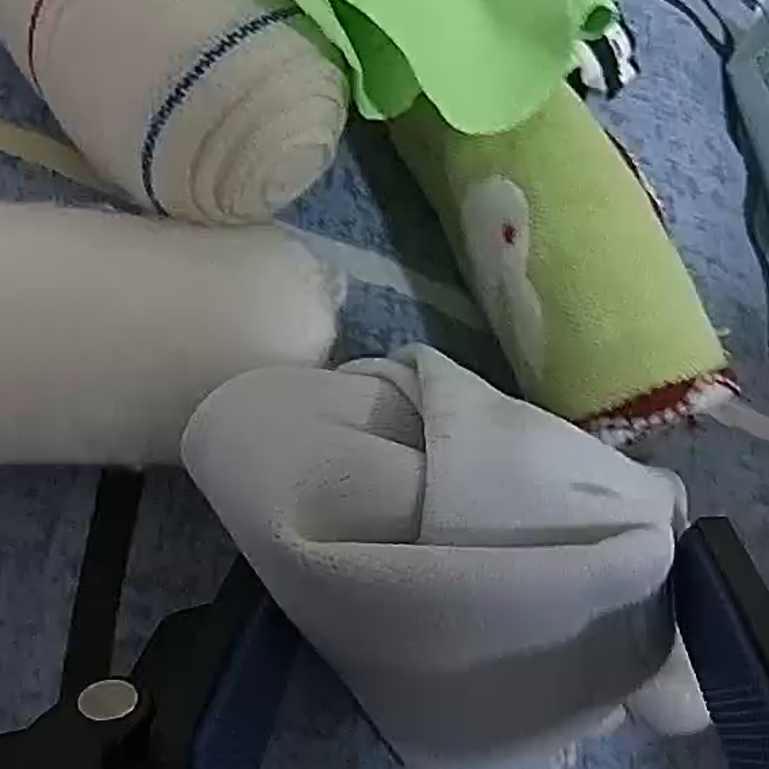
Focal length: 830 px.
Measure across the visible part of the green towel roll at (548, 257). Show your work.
Actual span ≈ 3.5 cm
Edges: (474, 297), (654, 202)
Span in pixels = √((654 − 474)² + (297 − 202)²) = 204 px
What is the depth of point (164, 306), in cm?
10.9
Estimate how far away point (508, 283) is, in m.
0.134
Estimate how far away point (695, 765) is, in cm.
15.1
